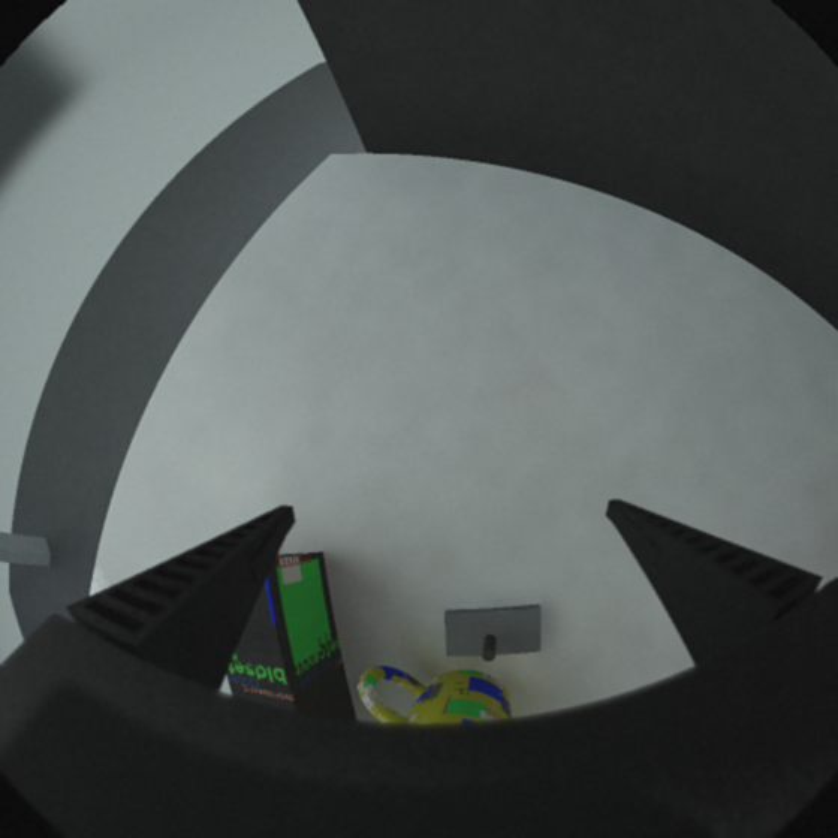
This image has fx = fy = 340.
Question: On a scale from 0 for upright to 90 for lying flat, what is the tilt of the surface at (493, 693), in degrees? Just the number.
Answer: 3

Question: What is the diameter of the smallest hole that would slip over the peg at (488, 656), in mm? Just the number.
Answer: 8

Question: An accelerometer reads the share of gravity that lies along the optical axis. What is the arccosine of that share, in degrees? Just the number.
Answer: 20

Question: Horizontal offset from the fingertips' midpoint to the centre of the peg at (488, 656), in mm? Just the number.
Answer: 87

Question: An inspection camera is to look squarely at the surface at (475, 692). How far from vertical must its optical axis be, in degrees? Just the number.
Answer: 88

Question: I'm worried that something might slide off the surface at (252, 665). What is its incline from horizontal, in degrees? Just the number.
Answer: 0

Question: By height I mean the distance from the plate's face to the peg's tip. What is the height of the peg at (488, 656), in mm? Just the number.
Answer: 30

